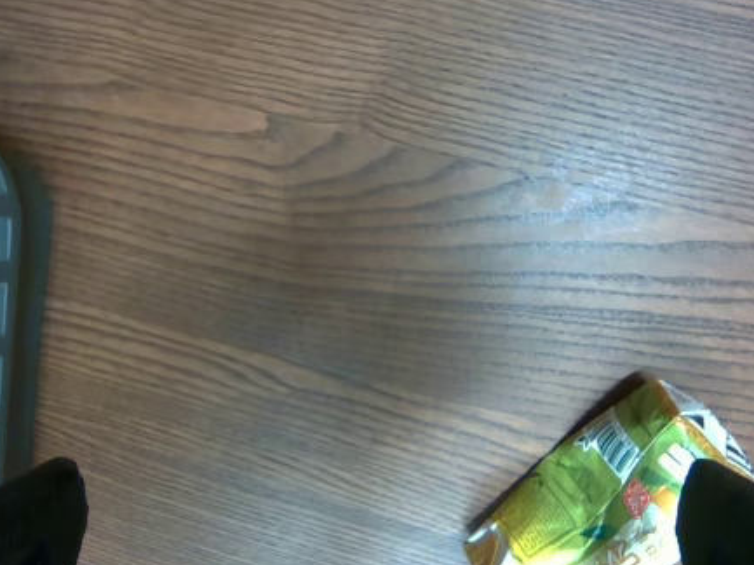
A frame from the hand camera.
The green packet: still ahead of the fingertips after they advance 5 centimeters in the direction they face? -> yes
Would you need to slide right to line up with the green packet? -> yes
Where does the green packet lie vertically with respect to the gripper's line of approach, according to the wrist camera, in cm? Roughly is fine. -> down by 14 centimeters
